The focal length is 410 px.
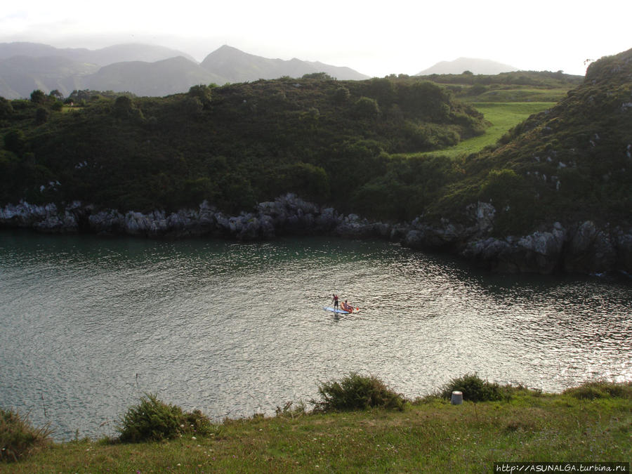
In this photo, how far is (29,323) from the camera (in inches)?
1585

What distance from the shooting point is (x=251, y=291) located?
158 feet

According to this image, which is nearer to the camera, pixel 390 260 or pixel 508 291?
pixel 508 291

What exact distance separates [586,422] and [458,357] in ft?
46.1

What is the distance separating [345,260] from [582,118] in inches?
1768

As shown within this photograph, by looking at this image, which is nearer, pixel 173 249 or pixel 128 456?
pixel 128 456

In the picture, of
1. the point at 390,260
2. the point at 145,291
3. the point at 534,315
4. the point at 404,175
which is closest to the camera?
the point at 534,315

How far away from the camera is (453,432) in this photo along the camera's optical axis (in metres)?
18.3

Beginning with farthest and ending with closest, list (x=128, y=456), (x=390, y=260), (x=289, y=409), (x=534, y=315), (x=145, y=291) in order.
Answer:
(x=390, y=260)
(x=145, y=291)
(x=534, y=315)
(x=289, y=409)
(x=128, y=456)

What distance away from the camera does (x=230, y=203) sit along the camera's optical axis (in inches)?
3091

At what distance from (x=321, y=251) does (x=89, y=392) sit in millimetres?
40940

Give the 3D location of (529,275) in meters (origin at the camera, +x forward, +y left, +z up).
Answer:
(52.31, -27.40, -4.95)

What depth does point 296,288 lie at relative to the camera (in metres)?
49.1

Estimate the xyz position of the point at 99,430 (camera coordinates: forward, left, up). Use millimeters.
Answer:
(24672, 13092, -11713)

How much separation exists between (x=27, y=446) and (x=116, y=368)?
46.6 ft

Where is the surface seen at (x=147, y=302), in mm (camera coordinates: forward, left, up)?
(45188, 18616, -7229)

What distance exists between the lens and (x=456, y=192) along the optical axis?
6650cm

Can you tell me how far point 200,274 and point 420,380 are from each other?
34159 mm

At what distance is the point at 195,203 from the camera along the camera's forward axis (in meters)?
79.6

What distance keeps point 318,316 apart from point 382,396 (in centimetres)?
1783

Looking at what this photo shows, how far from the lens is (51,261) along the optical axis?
60094mm

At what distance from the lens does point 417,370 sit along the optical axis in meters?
31.3

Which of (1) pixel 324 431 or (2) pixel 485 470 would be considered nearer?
(2) pixel 485 470
